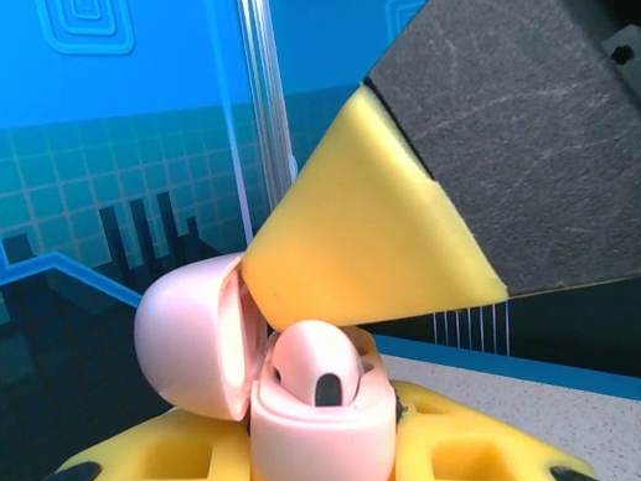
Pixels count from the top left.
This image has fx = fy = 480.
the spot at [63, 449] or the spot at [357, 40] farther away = the spot at [357, 40]
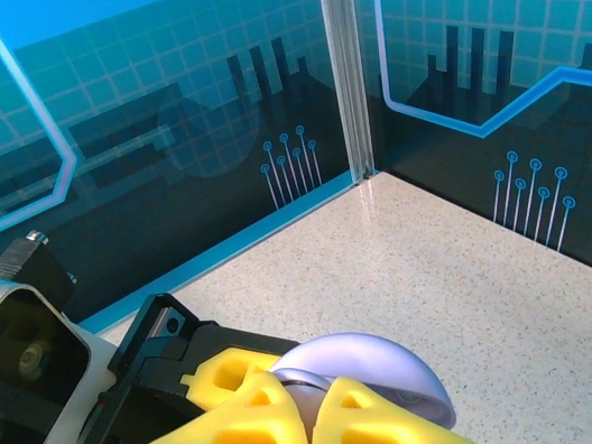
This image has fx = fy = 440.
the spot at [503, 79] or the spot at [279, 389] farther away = the spot at [503, 79]
